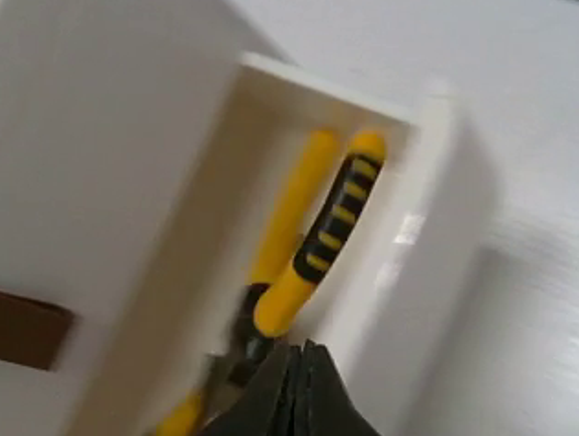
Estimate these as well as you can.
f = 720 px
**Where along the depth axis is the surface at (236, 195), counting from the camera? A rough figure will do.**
That's 14 in.

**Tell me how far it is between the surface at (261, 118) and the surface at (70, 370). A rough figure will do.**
roughly 6 in

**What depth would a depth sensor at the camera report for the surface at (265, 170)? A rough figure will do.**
14 in, roughly.

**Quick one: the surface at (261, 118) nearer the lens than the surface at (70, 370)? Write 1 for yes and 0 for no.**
0

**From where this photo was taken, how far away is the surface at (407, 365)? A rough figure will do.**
Somewhere near 10 in.

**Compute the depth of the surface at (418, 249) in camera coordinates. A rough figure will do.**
9 in, roughly.

